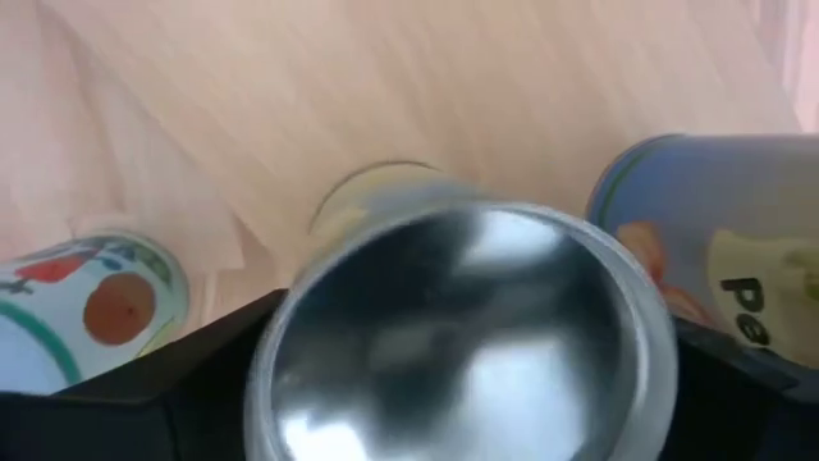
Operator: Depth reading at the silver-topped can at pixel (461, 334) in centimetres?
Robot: Looking through the camera, the silver-topped can at pixel (461, 334) is about 7.3 centimeters away.
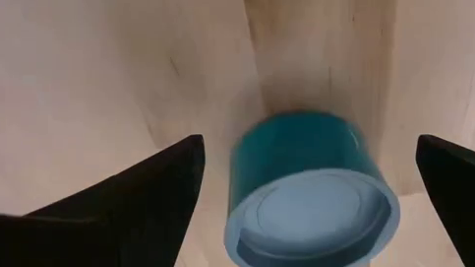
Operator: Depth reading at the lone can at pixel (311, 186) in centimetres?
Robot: Looking through the camera, the lone can at pixel (311, 186) is about 9.8 centimeters away.
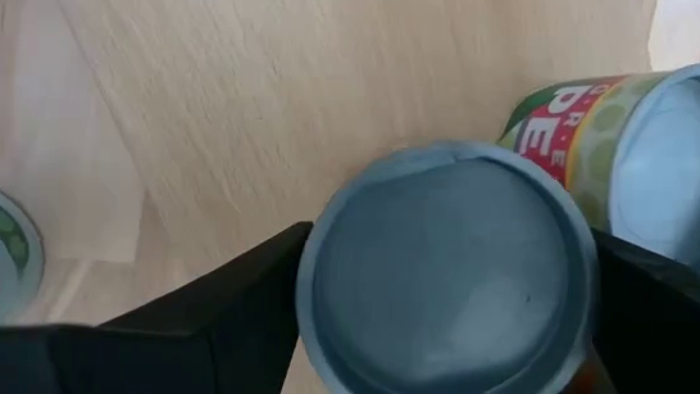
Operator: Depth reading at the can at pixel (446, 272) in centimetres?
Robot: Looking through the camera, the can at pixel (446, 272) is about 9.1 centimeters away.
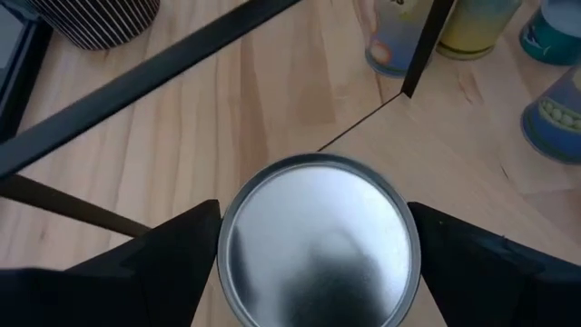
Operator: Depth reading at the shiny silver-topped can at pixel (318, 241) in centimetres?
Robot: Looking through the camera, the shiny silver-topped can at pixel (318, 241) is about 9.5 centimeters away.
